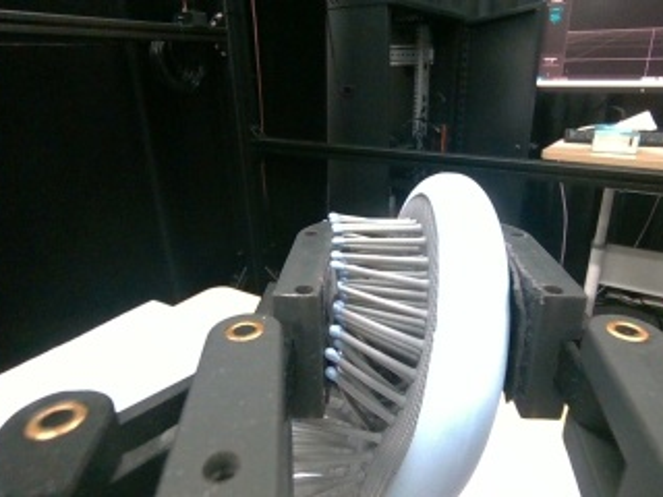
Seen from the camera, which is farther off, the hairbrush at column 454, row 342 or the spot at column 117, row 112? the spot at column 117, row 112
Depth reading at the spot at column 106, row 152? 47.1 inches
Distance, the spot at column 632, row 421 to the hairbrush at column 454, row 342? 1.2 inches
Depth to the spot at column 632, row 421, please. 2.0 inches
Which sits in front relative to the camera, the spot at column 214, row 344 or the spot at column 90, row 235? the spot at column 214, row 344
how far away is the spot at column 450, row 139 from the camera in this shot 74.0 inches
If I'm looking through this camera, how far away is the spot at column 160, row 419? 2.7 inches
